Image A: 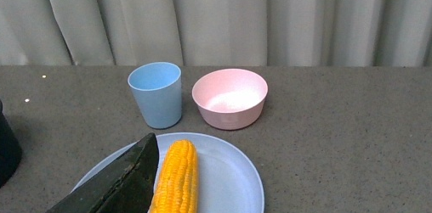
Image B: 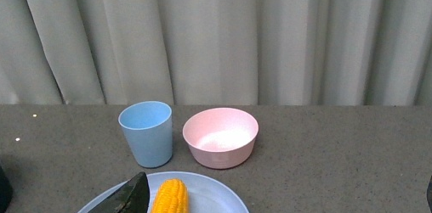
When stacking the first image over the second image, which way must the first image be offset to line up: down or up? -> down
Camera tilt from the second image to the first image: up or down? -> down
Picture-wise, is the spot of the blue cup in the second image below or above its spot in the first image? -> below
